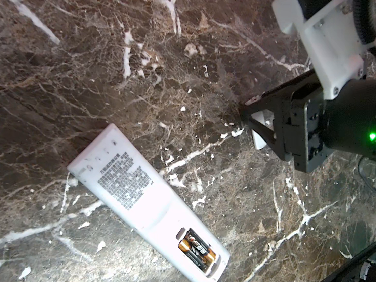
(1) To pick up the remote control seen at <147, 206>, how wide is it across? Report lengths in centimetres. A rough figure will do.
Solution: around 5 centimetres
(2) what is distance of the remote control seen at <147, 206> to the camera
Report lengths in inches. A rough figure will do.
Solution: around 8 inches
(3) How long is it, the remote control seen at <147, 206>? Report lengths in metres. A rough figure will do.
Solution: around 0.18 metres
